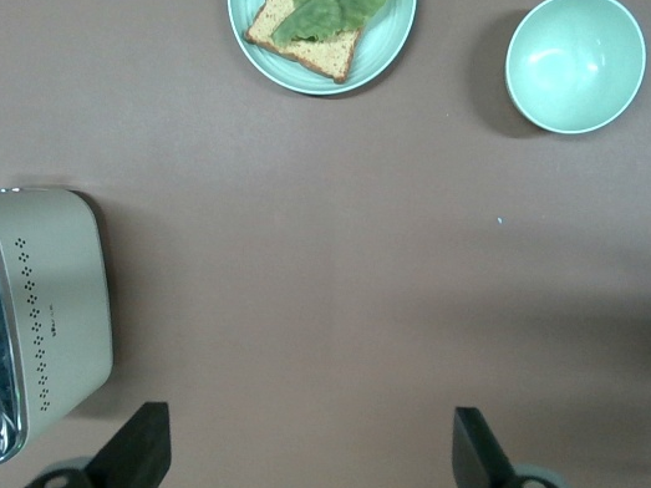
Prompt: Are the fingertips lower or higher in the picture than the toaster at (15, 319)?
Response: The fingertips are lower in the picture.

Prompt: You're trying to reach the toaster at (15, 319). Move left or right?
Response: Left, no doubt.

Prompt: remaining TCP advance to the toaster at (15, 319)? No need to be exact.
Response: Something like 26 cm.

